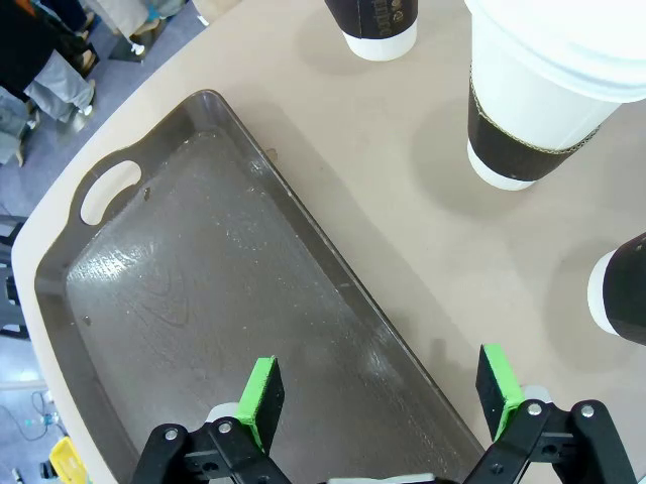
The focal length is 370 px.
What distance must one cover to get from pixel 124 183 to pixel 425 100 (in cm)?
26.5

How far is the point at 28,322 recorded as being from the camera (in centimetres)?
31.5

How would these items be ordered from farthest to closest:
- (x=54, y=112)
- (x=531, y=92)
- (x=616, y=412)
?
1. (x=54, y=112)
2. (x=616, y=412)
3. (x=531, y=92)

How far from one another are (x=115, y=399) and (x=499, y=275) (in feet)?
1.058

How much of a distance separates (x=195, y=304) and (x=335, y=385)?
0.120m

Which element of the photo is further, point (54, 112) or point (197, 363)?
point (54, 112)

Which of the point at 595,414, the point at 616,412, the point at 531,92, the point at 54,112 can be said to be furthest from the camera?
the point at 54,112

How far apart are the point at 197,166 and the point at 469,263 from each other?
0.220m

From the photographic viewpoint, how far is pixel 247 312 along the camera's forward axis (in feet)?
0.834

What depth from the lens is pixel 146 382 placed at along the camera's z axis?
0.263 m

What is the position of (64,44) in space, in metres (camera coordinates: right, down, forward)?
(-1.461, -1.146, 1.460)

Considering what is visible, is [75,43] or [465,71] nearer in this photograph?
[465,71]

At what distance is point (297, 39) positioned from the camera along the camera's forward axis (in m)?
0.288

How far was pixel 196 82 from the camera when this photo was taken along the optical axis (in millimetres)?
306

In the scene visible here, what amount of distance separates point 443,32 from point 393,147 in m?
0.119

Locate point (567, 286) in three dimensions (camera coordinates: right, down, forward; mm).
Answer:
(167, 27, 210)

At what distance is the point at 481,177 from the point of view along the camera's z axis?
0.757 feet

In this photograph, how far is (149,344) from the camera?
26.8cm

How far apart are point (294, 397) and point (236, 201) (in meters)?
0.149

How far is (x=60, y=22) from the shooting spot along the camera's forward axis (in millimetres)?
1466

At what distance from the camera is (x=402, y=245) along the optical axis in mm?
239

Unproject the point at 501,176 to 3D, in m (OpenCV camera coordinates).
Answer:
(0.108, -0.043, 0.201)

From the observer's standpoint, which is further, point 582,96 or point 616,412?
point 616,412
